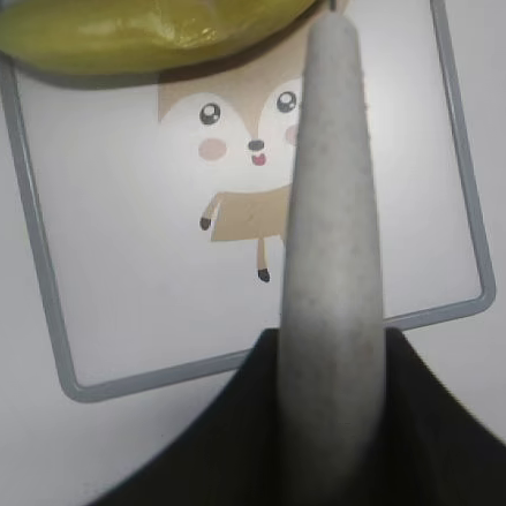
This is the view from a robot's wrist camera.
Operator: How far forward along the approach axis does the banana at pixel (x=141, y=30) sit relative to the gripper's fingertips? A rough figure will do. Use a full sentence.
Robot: The remaining forward travel before the fingers are even with the banana at pixel (x=141, y=30) is 17cm.
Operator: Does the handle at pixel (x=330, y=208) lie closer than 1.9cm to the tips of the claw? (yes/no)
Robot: no
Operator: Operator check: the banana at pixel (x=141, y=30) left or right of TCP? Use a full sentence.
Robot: For alignment with the banana at pixel (x=141, y=30), the direction of travel is left.
